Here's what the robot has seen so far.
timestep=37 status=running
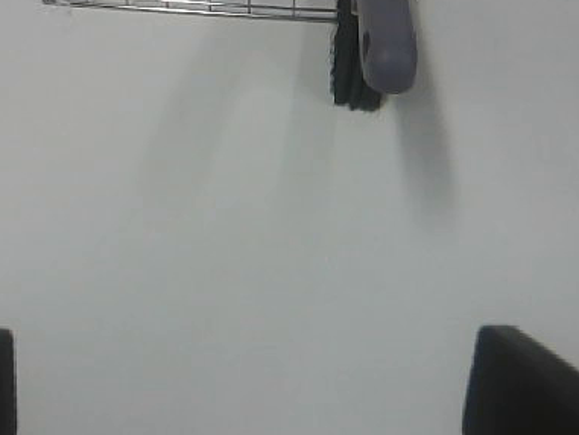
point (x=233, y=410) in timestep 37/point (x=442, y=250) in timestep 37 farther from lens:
point (x=442, y=250) in timestep 37
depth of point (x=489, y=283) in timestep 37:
46.1 cm
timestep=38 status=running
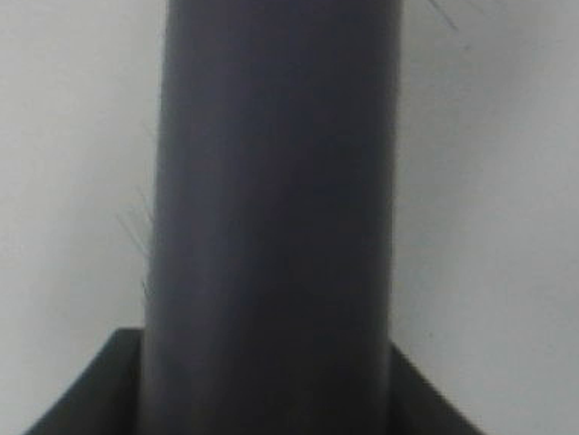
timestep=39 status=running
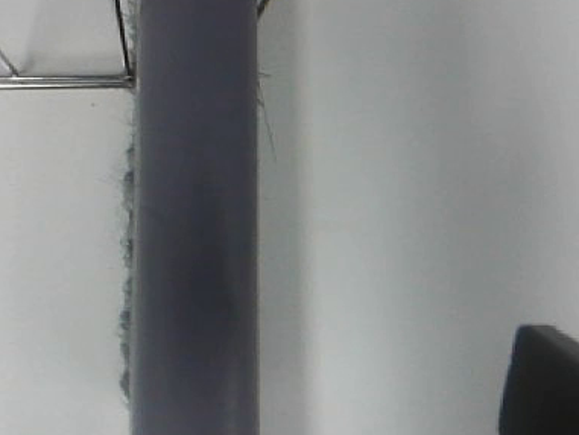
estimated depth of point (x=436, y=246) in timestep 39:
29.3 cm
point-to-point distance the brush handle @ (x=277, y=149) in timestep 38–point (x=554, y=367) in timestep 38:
17.5 cm
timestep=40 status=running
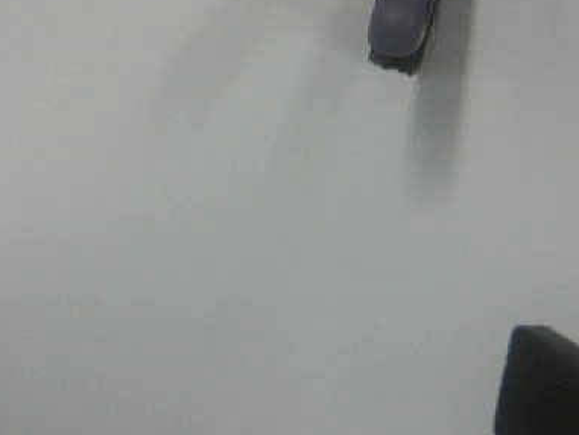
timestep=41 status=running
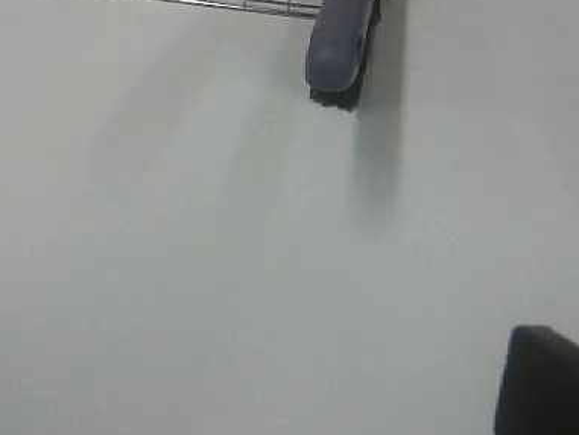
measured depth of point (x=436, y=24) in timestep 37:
63.9 cm
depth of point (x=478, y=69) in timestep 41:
60.8 cm
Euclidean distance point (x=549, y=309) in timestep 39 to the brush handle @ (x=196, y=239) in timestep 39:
18.4 cm
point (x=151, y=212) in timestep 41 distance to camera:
48.3 cm
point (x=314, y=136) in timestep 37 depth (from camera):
54.4 cm
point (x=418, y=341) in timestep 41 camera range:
43.6 cm
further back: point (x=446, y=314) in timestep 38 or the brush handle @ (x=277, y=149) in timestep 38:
point (x=446, y=314) in timestep 38
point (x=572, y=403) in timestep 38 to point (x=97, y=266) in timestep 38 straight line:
14.6 cm
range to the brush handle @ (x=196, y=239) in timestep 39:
16.6 cm
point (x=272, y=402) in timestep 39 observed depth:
28.3 cm
